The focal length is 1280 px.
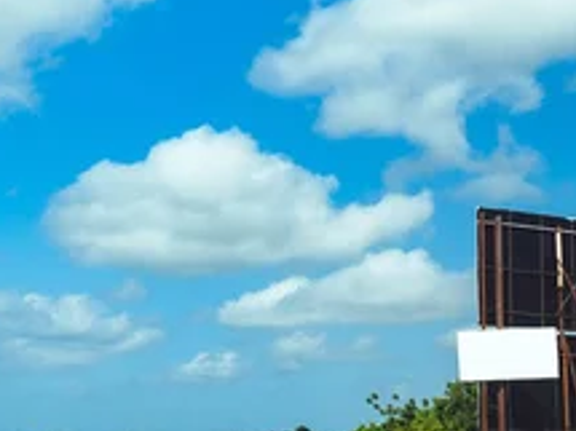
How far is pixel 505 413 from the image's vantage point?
1190 inches

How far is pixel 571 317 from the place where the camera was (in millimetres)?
31669

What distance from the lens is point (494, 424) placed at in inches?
1193

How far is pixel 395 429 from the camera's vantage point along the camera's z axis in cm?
5058

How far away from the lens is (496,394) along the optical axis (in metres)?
30.1

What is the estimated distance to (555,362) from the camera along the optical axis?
2985cm

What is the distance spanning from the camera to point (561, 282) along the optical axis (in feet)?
103

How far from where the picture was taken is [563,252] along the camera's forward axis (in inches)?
1238
